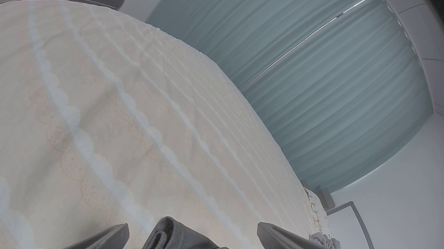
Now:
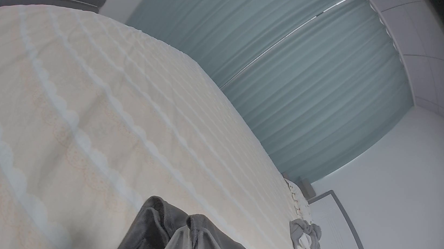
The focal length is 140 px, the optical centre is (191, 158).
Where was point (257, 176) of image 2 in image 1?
[280, 186]
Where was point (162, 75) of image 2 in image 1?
[181, 73]
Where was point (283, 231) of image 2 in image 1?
hidden
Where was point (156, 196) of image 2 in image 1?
[170, 216]
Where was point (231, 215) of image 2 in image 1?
[254, 234]
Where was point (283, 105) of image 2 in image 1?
[304, 109]
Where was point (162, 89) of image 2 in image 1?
[182, 88]
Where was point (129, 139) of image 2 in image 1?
[141, 144]
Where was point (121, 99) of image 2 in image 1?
[134, 96]
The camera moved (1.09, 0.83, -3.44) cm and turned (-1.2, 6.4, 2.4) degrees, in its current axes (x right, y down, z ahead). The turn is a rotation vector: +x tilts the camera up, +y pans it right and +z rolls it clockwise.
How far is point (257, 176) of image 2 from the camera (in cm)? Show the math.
In image 1: (280, 186)
Lens distortion: too large to triangulate
Depth by eye ≈ 53.9 cm
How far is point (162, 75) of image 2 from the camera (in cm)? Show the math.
In image 1: (181, 73)
Lens distortion: too large to triangulate
Depth by eye ≈ 36.3 cm
